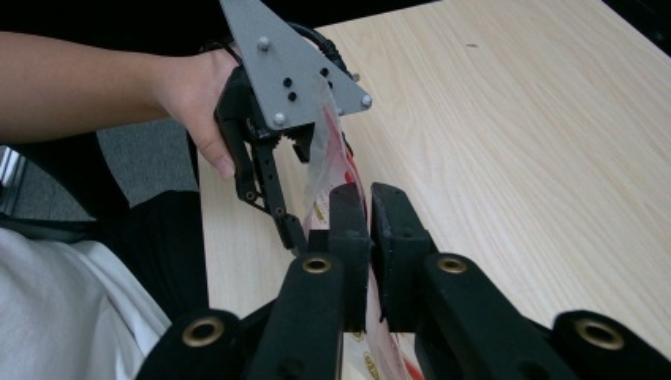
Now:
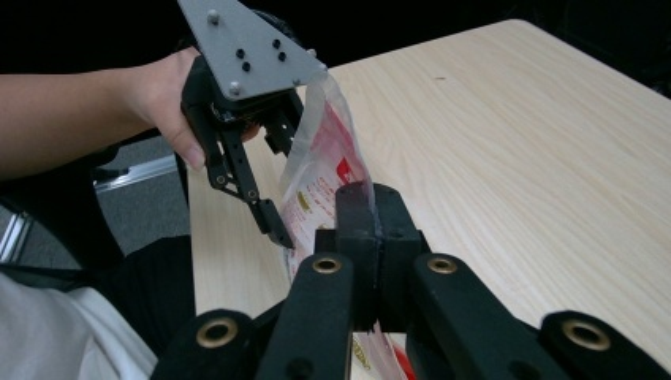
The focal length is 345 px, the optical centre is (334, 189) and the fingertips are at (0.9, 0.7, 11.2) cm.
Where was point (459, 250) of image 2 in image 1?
[472, 247]
